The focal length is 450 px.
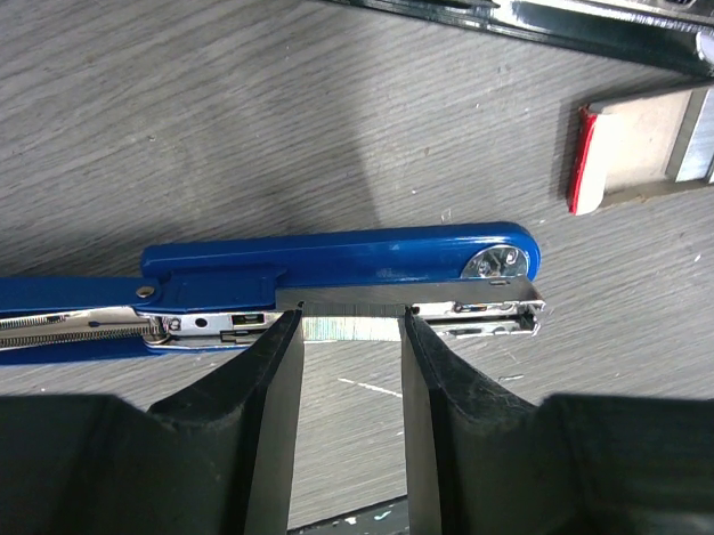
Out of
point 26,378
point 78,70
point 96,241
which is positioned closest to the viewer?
point 78,70

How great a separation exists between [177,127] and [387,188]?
7.2 cm

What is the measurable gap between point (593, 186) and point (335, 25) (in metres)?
0.105

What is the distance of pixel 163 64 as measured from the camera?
0.415 feet

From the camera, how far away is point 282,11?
0.406 ft

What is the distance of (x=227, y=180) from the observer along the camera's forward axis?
0.490 feet

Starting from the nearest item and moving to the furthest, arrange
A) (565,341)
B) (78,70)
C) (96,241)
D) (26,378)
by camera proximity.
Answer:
1. (78,70)
2. (96,241)
3. (26,378)
4. (565,341)

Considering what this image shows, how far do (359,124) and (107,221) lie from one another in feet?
0.300

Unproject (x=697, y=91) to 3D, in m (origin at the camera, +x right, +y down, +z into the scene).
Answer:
(0.117, -0.060, 0.153)

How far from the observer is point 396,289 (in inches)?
6.32

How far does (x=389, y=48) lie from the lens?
0.438 feet

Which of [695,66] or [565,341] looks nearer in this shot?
[695,66]

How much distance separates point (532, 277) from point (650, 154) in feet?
0.207

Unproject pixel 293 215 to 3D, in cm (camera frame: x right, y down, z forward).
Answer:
(-2.3, -1.9, 16.1)

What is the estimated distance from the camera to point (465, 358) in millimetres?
221

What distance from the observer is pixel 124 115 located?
133mm

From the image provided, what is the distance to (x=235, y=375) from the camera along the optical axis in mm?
89

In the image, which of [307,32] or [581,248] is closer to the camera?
[307,32]

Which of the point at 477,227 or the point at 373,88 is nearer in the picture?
the point at 373,88

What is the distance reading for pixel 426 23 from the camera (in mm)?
131

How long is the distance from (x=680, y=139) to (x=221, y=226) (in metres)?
0.170

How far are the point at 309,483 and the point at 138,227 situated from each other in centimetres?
18.7

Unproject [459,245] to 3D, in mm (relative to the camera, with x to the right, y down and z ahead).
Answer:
(38, -8, 166)
